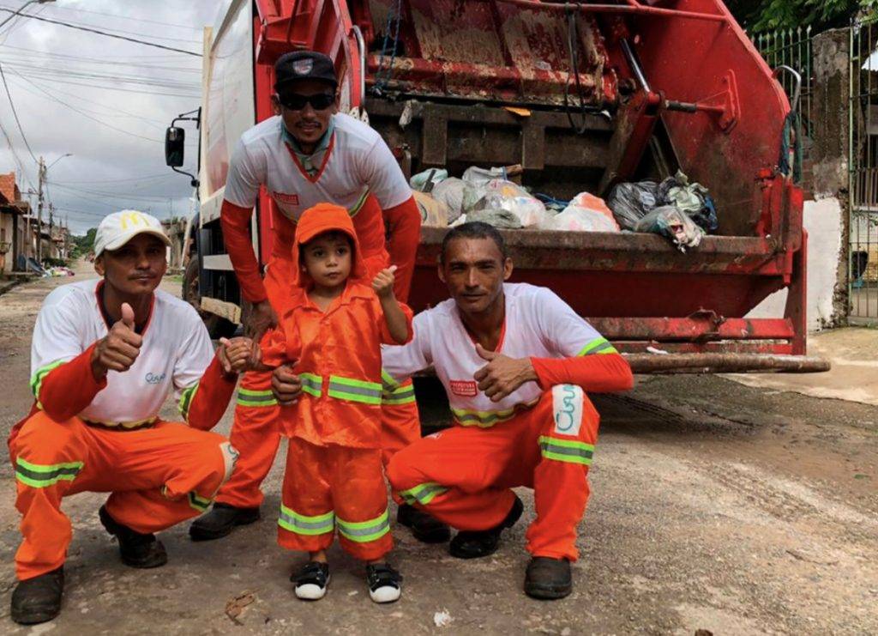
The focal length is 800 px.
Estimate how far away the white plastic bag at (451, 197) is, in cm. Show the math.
Endpoints: (449, 177), (449, 223)
Actual size ≈ 23.4 cm
Size in the image = 223 − 177 = 46 px
Depth = focal length × actual size ÷ size in the image = 800 × 23.4 ÷ 46 = 407.0 cm
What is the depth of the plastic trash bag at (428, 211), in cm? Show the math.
Endpoints: (413, 190), (446, 226)
Actual size ≈ 22.2 cm
Size in the image = √((446 − 413)² + (226 − 190)²) = 49 px
Depth = focal length × actual size ÷ size in the image = 800 × 22.2 ÷ 49 = 362.4 cm
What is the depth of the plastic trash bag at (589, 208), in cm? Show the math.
Endpoints: (561, 212), (612, 212)
Actual size ≈ 25.6 cm
Size in the image = 612 − 561 = 51 px
Depth = focal length × actual size ÷ size in the image = 800 × 25.6 ÷ 51 = 401.6 cm
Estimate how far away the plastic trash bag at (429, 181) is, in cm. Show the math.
Endpoints: (412, 188), (447, 171)
Actual size ≈ 20.2 cm
Size in the image = √((447 − 412)² + (188 − 171)²) = 39 px
Depth = focal length × actual size ÷ size in the image = 800 × 20.2 ÷ 39 = 414.4 cm
